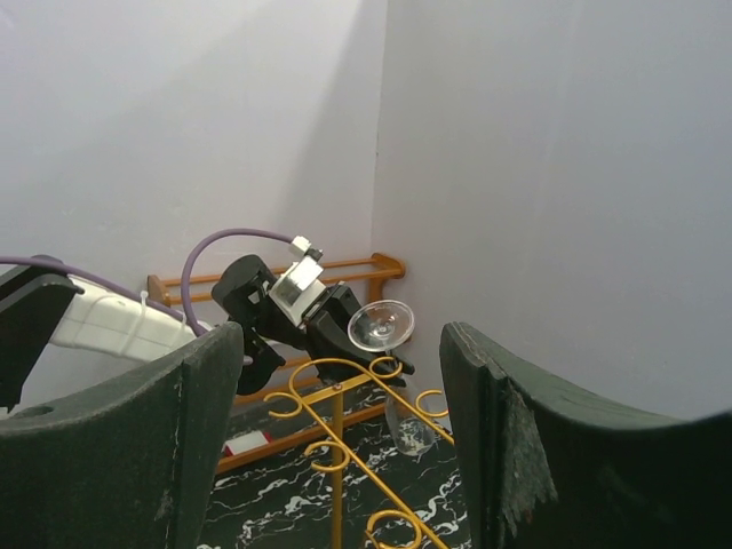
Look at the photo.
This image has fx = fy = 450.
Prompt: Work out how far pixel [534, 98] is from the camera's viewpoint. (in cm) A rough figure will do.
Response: 71 cm

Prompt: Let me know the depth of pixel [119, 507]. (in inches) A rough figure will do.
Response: 3 in

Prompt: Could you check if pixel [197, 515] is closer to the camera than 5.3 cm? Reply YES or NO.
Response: NO

